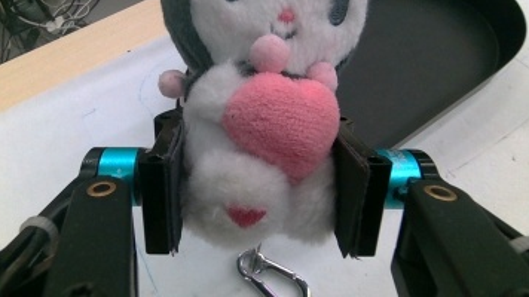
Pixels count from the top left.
The pink heart is roughly 0.8 in across.
In camera coordinates, the pink heart has a depth of 2.3 in.
